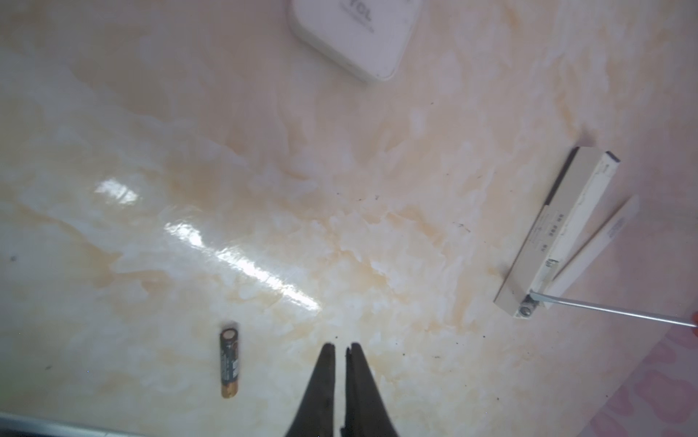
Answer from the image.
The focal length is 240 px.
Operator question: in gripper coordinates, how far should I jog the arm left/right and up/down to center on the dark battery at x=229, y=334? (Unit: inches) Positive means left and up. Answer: +2.6, -1.6
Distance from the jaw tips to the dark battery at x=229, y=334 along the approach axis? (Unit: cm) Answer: 4.4
